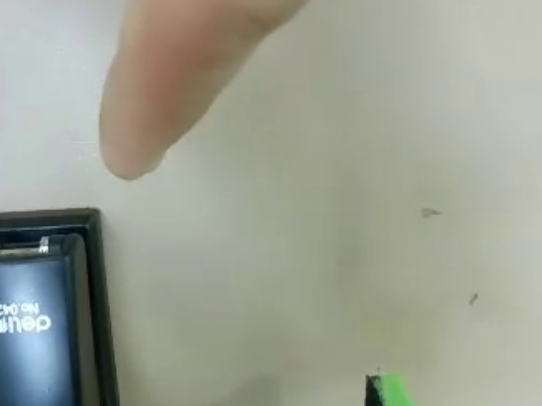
- I need to know which is nearer the camera, the spot at column 411, row 240 or the spot at column 10, row 167.
- The spot at column 10, row 167.
- Which one is deeper in the image, the spot at column 429, row 200 or the spot at column 37, row 67?
- The spot at column 429, row 200.
- I'd like the distance from the camera to the spot at column 531, row 305.
- 18.7 cm.
- If I'm looking through this camera, how far away is the spot at column 105, row 255?
- 15.9 cm.
- In this picture, how far from the camera is the spot at column 167, row 360?
- 17.1 cm.
- The spot at column 37, row 67 and the spot at column 167, row 360: distance?
- 9.1 cm.
